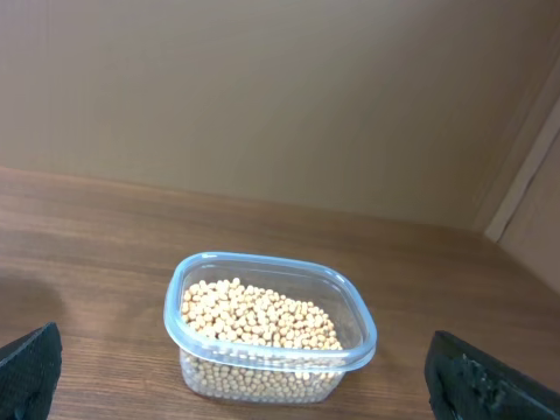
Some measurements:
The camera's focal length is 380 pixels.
**Question:** What distance is the point at (112, 100) from the camera at (centimeters)?
**Answer:** approx. 53.9 centimeters

**Question:** Next: the point at (79, 298) or the point at (348, 28), which is closer to the camera?
**Answer:** the point at (79, 298)

**Question:** From the camera's point of view, which is nearer: the point at (496, 236) or the point at (91, 39)?
**Answer:** the point at (91, 39)

